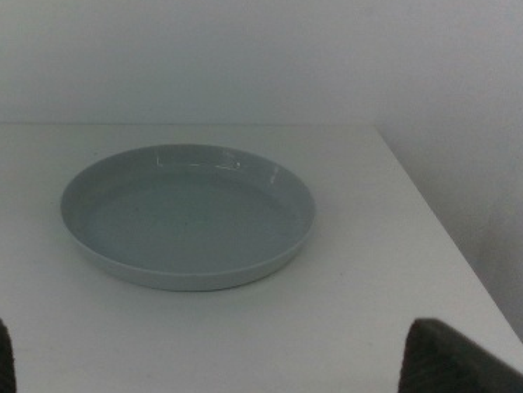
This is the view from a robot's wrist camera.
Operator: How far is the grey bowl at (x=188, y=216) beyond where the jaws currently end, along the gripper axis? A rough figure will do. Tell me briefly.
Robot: The axial distance from the jaws to the grey bowl at (x=188, y=216) is 0.35 m.
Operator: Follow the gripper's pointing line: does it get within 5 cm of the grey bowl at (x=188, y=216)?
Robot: no
